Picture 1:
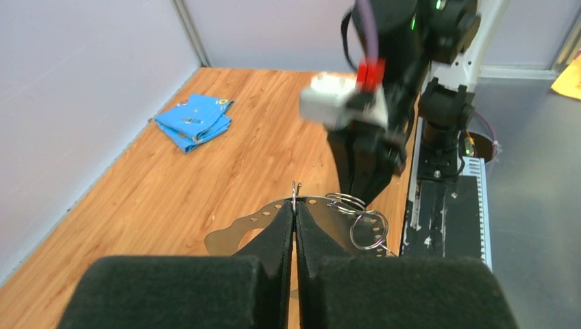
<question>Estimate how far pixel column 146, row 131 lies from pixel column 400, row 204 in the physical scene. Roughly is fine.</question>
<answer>Around 691 millimeters</answer>
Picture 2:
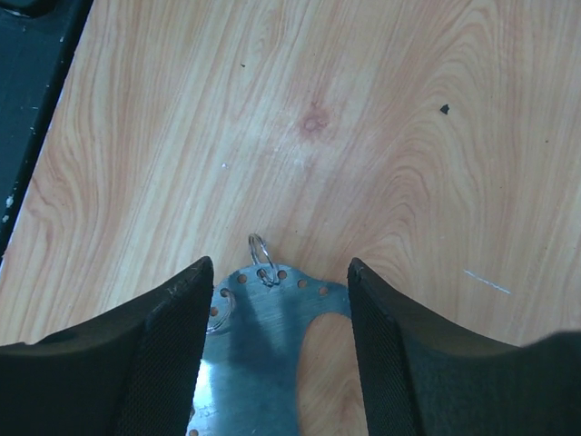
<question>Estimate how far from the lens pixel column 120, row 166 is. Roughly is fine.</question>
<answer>Around 179 millimeters</answer>
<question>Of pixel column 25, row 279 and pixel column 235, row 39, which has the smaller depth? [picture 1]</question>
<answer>Pixel column 25, row 279</answer>
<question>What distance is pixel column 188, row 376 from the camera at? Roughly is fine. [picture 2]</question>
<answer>Around 115 millimeters</answer>
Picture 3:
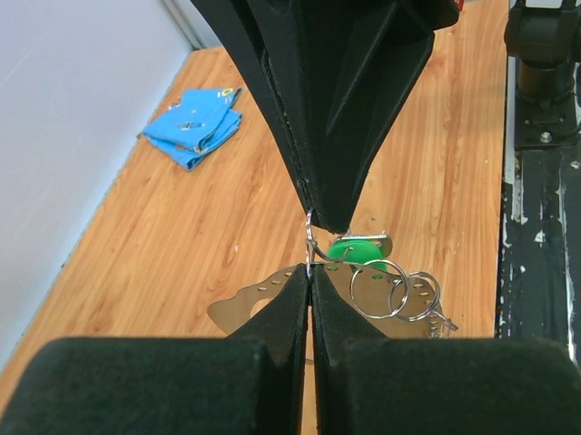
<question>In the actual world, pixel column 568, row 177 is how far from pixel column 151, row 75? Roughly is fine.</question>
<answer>Around 849 millimeters</answer>
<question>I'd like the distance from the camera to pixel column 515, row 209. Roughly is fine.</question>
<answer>Around 453 millimeters</answer>
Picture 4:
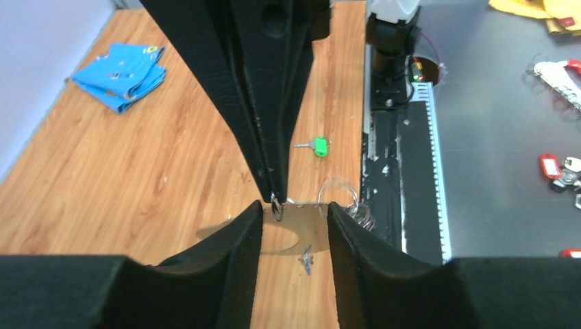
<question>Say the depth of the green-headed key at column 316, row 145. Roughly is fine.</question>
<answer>Around 532 millimeters</answer>
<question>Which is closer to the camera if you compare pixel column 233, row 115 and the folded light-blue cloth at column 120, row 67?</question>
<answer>Pixel column 233, row 115</answer>
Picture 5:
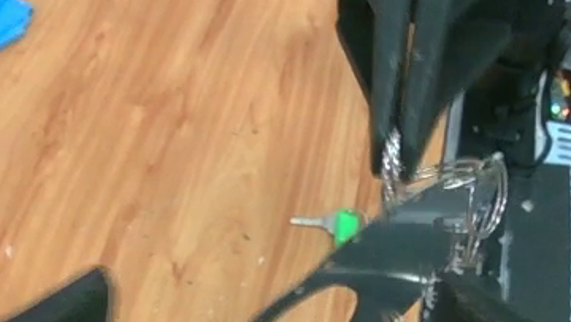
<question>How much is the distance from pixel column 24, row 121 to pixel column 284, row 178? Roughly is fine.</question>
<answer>Around 263 millimeters</answer>
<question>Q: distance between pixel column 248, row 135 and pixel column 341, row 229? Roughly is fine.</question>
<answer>Around 136 millimeters</answer>
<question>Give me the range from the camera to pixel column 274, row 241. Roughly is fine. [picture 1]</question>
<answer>Around 92 millimeters</answer>
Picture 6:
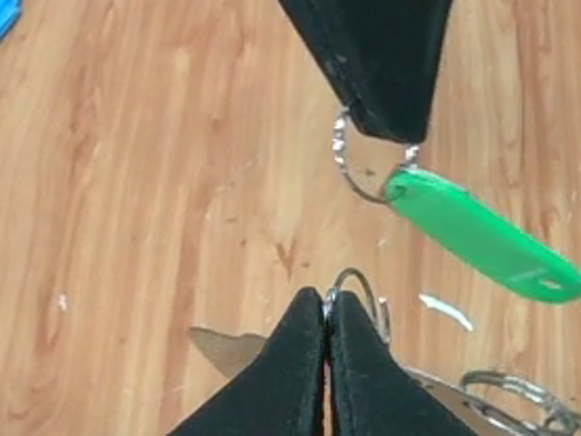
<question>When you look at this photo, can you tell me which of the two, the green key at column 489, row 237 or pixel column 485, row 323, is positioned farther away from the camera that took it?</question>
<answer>Pixel column 485, row 323</answer>
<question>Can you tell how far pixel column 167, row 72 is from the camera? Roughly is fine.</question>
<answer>Around 614 millimeters</answer>
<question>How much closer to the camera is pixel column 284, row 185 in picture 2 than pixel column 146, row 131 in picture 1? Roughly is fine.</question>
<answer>647 millimeters</answer>
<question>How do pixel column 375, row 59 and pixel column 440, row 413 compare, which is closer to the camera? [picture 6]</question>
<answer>Pixel column 440, row 413</answer>
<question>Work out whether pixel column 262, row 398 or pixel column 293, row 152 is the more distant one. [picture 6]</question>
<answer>Pixel column 293, row 152</answer>
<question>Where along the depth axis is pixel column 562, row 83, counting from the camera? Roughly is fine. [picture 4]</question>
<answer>Around 535 millimeters</answer>
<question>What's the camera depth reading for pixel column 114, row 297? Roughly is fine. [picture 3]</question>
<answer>Around 635 millimeters</answer>
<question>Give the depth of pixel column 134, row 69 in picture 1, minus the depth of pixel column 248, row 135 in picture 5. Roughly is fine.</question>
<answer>143 millimeters</answer>
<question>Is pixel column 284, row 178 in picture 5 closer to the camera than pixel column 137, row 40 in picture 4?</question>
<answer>Yes</answer>
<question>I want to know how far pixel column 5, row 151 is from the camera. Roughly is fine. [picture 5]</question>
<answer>Around 647 millimeters</answer>
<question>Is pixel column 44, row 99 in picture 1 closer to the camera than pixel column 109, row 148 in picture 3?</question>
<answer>Yes</answer>
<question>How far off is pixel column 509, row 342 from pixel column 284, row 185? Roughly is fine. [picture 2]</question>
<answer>Around 122 millimeters</answer>
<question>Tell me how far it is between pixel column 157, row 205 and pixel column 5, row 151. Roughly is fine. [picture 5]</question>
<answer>Around 163 millimeters</answer>
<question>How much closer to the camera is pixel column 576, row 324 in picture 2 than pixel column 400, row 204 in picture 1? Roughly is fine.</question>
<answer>370 millimeters</answer>
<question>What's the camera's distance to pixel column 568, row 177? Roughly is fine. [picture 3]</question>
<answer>Around 442 millimeters</answer>
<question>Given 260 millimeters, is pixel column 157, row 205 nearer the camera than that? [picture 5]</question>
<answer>No</answer>
